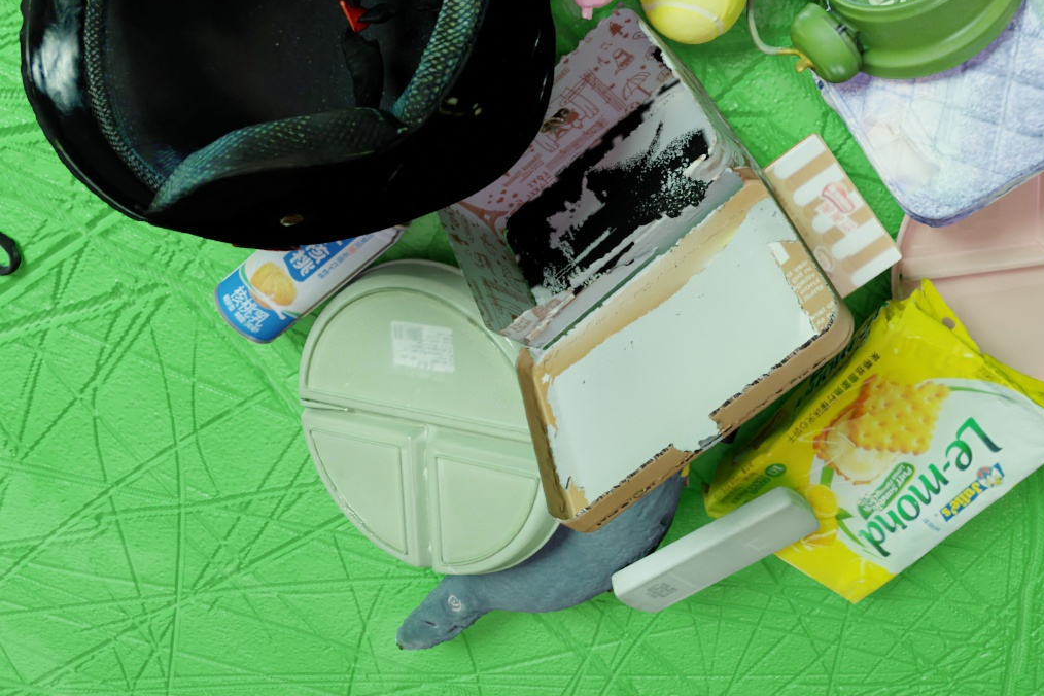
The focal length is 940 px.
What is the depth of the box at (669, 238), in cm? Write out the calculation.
Edges: (559, 61), (793, 385)
Real size ≈ 22.5 cm
Size in pixels = sqrt((793 - 559)^2 + (385 - 61)^2) = 400 px
Distance = focal length * real size / size in pixels = 940 * 22.5 / 400 = 52.9 cm
